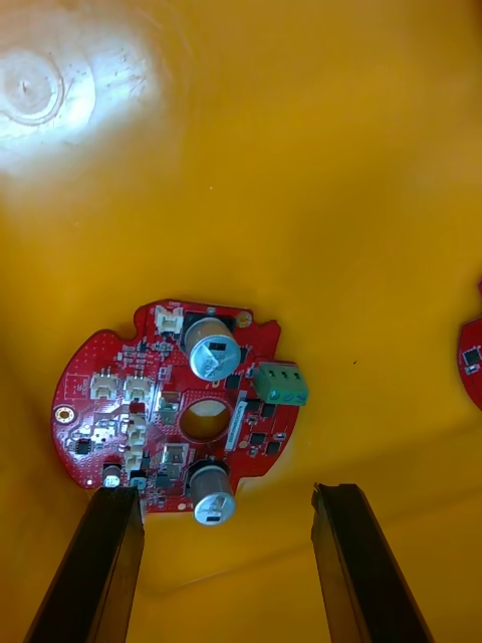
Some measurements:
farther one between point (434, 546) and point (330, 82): Point (434, 546)
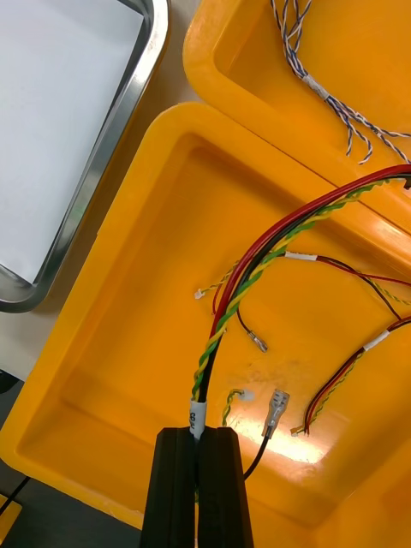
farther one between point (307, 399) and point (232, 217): Point (307, 399)
